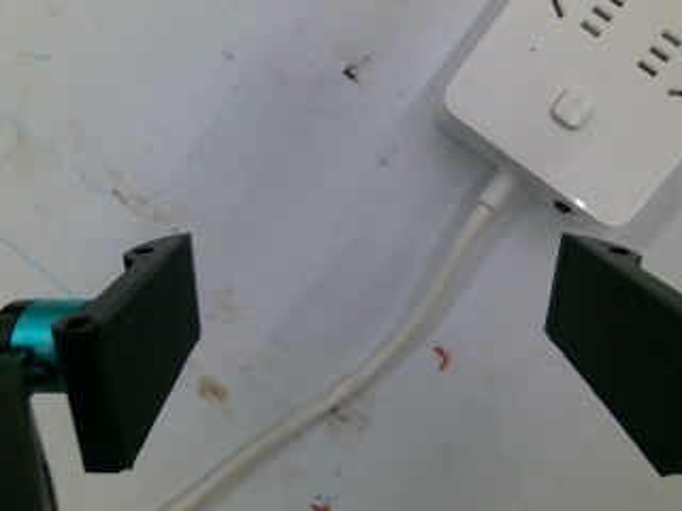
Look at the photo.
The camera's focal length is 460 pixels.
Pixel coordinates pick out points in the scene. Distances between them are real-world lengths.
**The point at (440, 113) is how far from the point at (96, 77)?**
approximately 16.4 centimetres

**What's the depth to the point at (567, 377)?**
approximately 20.7 centimetres

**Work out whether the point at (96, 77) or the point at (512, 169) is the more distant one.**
the point at (96, 77)

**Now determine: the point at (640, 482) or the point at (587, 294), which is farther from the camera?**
the point at (640, 482)

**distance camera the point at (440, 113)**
approximately 19.0 centimetres

